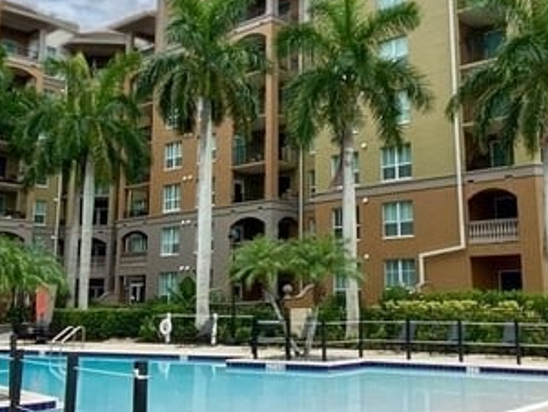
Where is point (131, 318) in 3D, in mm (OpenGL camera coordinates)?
(-5749, -4523, -29831)

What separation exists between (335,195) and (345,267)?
12758 millimetres

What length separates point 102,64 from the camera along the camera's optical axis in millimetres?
52722

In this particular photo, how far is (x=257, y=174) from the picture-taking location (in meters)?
41.1

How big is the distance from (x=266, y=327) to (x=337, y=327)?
8.50 feet

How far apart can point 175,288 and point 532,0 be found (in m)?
25.0

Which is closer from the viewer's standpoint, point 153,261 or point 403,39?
point 403,39

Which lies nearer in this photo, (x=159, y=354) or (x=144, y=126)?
(x=159, y=354)

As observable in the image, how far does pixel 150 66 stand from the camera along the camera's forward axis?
2890 cm

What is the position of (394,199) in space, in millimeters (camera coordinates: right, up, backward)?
(5577, 315, -32157)

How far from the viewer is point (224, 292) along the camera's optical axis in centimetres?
3954

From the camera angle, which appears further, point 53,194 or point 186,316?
point 53,194

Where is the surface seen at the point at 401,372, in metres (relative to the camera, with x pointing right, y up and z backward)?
(3.33, -4.28, -18.38)

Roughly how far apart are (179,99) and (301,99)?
5.90 m

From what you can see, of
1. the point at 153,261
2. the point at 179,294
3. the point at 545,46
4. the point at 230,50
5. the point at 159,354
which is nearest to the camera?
the point at 545,46

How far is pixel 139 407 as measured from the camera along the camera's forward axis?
20.3 feet

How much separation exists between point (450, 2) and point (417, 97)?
8.76 m

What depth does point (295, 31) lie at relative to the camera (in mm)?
24888

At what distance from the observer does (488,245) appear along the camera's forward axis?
28.5 meters

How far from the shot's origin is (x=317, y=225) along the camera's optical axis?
115 feet

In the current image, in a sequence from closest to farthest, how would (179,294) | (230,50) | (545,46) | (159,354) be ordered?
(545,46) → (159,354) → (230,50) → (179,294)

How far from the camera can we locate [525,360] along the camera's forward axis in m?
18.4

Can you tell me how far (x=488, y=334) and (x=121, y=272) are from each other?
29.3m
